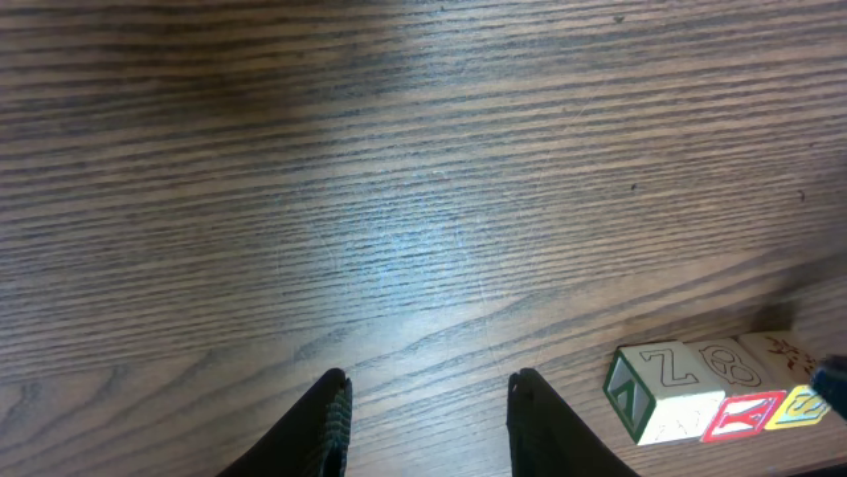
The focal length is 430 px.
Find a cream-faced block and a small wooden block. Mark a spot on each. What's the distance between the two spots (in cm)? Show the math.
Cream-faced block: pixel (755, 399), depth ~ 17.4 cm
Small wooden block: pixel (663, 391), depth ~ 16.9 cm
Offset in the image plane ~ 4.1 cm
Depth offset = 17.4 - 16.9 = 0.5 cm
Distance = sqrt(offset in the image plane**2 + depth offset**2) = sqrt(4.1**2 + 0.5**2) = 4.1 cm
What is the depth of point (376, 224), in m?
0.14
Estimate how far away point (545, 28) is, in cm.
11.6
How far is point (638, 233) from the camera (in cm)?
15.9
